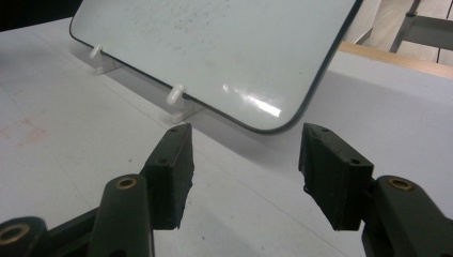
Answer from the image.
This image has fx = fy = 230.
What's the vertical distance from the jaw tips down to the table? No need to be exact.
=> approximately 78 mm
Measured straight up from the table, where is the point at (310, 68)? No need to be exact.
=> approximately 71 mm
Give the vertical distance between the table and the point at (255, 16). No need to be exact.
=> approximately 91 mm
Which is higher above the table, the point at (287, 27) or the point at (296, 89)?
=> the point at (287, 27)
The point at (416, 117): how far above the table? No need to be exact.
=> approximately 0 mm
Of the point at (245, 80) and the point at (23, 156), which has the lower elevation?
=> the point at (23, 156)
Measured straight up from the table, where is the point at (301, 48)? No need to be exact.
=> approximately 80 mm
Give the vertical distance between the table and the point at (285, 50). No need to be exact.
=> approximately 76 mm
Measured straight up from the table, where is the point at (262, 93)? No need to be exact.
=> approximately 50 mm
